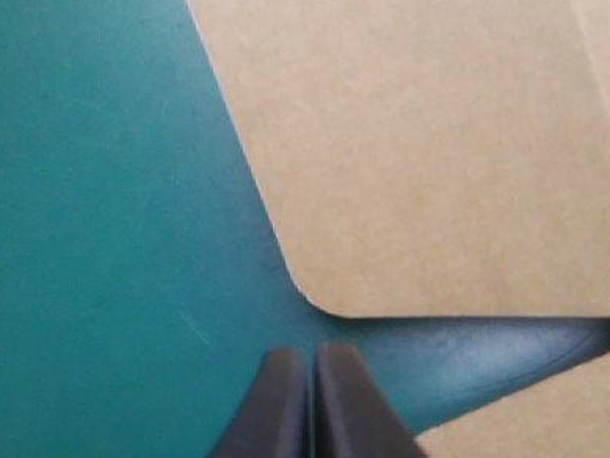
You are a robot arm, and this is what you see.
the point at 18,69 depth value (mm) = 286
point-to-point distance the point at 47,364–the point at 432,421 (mm) = 129
the point at 453,203 z distance from camera (mm) = 257
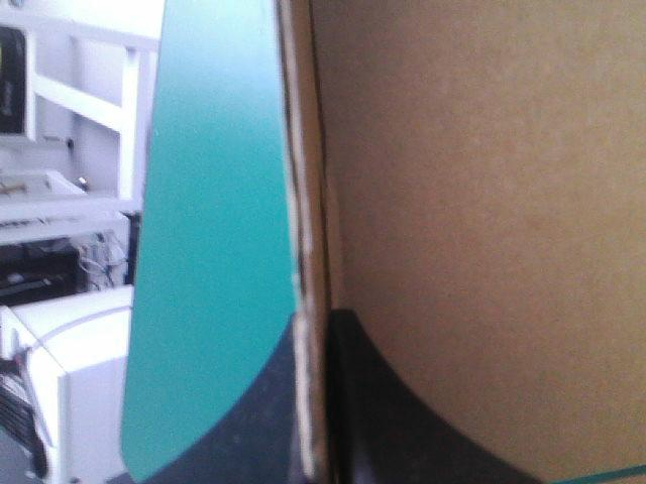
the point at 457,457 depth value (mm) = 62
point-to-point distance the point at 427,418–the point at 337,386 (mm) = 23
the point at 427,418 z distance from camera (mm) = 73
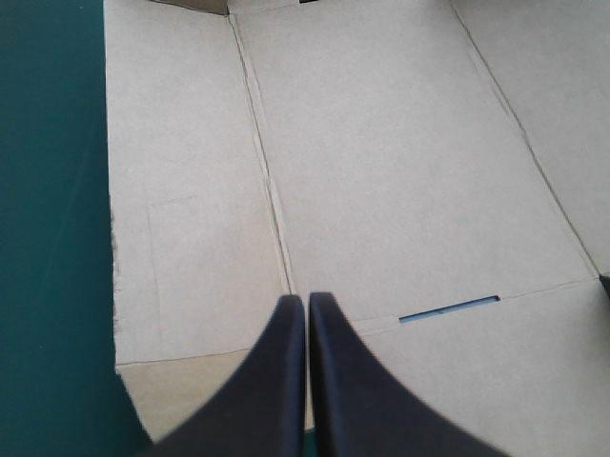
the point at 227,63 depth value (mm) = 365
point-to-point distance the point at 538,168–the point at 401,218 (mm) = 96
the point at 355,234 z distance from camera (mm) = 291
